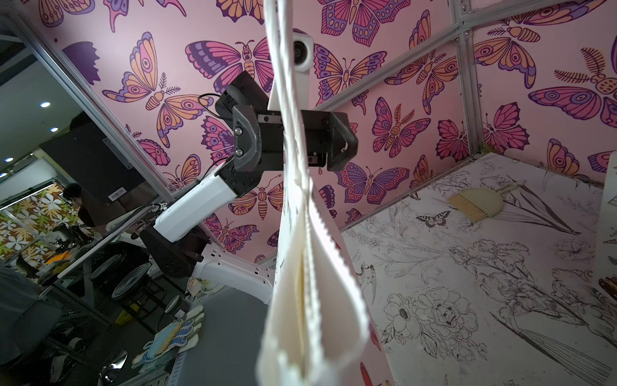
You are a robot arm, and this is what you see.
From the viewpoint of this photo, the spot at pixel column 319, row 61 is 25 in away.
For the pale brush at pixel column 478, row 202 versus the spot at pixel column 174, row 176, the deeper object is the spot at pixel column 174, row 176.
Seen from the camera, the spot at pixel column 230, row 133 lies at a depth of 27 in.
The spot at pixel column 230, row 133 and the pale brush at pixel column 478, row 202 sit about 30 in from each other.
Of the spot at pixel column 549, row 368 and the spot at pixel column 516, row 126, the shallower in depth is the spot at pixel column 549, row 368.
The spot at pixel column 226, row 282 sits 19 in from the camera.
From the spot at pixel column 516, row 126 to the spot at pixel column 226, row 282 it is 35 in.
